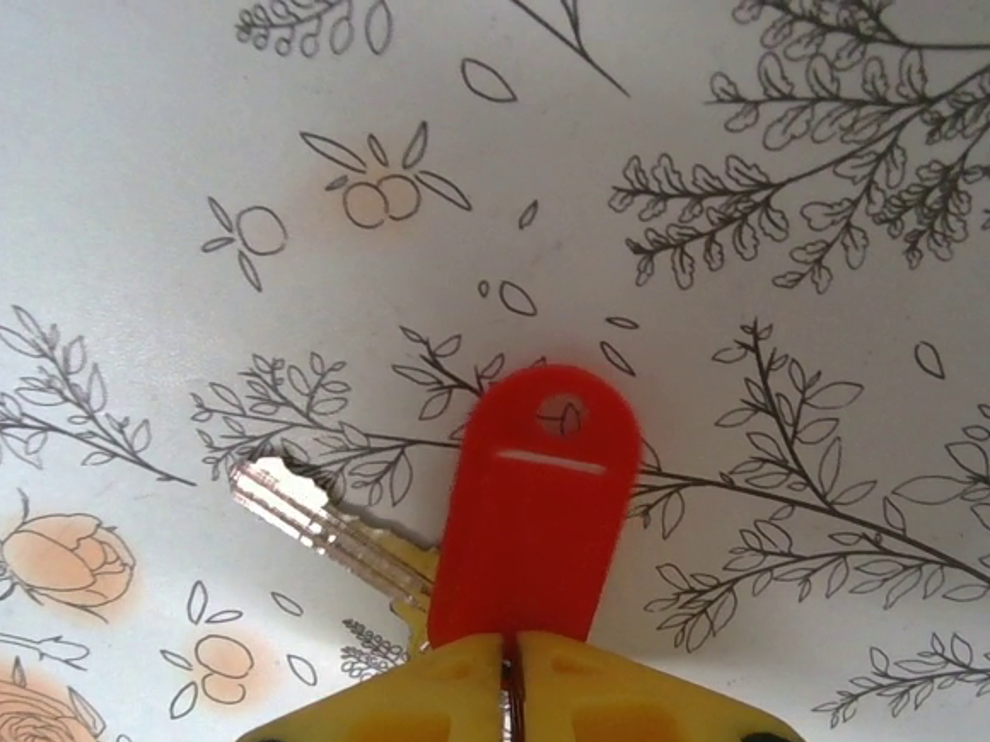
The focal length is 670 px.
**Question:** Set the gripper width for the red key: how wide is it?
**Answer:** roughly 2.2 cm

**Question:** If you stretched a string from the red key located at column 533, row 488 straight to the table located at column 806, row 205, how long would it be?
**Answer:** approx 4.5 cm

